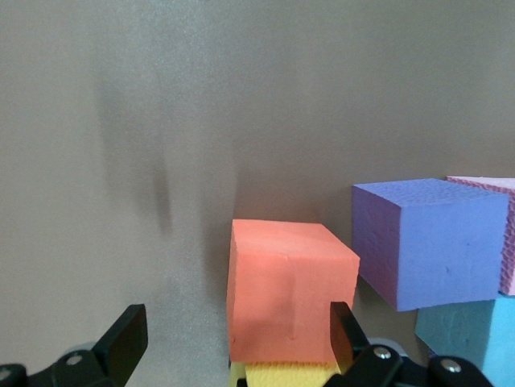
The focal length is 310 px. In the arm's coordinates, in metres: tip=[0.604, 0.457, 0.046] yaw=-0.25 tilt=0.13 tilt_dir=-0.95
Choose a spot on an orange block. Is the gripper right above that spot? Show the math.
Orange block: pixel (290, 290)
Spot straight below the gripper: (238, 308)
Offset right in the image ≈ 0.024 m
Offset up in the image ≈ 0.015 m
Image right, in the arm's axes = (cos(yaw), sin(yaw)) = (cos(-0.25), sin(-0.25)) = (0.969, -0.247)
Image up, in the arm's axes = (-sin(yaw), cos(yaw)) = (0.247, 0.969)
Move = offset right * image right + offset up * image up = 0.024 * (0.969, -0.247) + 0.015 * (0.247, 0.969) = (0.027, 0.009) m
Target = tip + move = (0.604, 0.457) + (0.027, 0.009) = (0.631, 0.466) m
Length of the move = sqrt(0.027^2 + 0.009^2) = 0.028 m
Lined up (within 0.02 m)? 0.028 >= 0.02, so no
